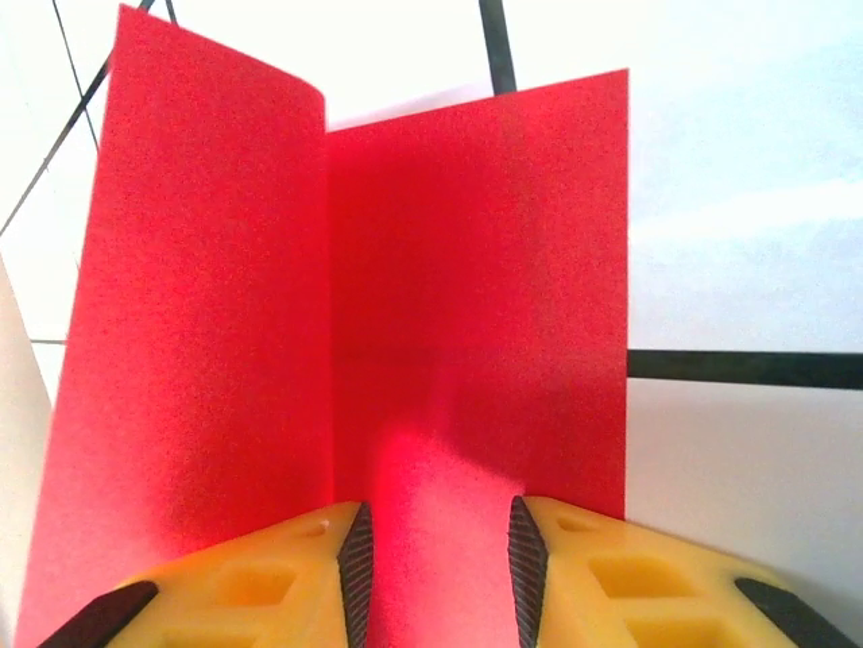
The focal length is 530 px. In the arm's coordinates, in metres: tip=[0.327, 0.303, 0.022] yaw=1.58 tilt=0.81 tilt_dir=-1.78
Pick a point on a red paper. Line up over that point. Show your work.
Red paper: at (504, 347)
Going straight down, the gripper lands at: (476, 504)
Offset right in the image ≈ 0.005 m
Offset up in the image ≈ 0.032 m
Image right, in the arm's axes = (cos(yaw), sin(yaw)) = (cos(1.58), sin(1.58)) = (-0.009, 1.000)
Image up, in the arm's axes = (-sin(yaw), cos(yaw)) = (-1.000, -0.009)
Move = offset right × image right + offset up × image up = 0.005 × (-0.009, 1.000) + 0.032 × (-1.000, -0.009) = (-0.032, 0.005) m
Goal = tip + move = (0.327, 0.303) + (-0.032, 0.005) = (0.295, 0.308) m
Distance to move = √((-0.032)² + 0.005²) = 0.032 m
Lined up to begin with (within 0.02 m)? 0.032 ≥ 0.02, so no
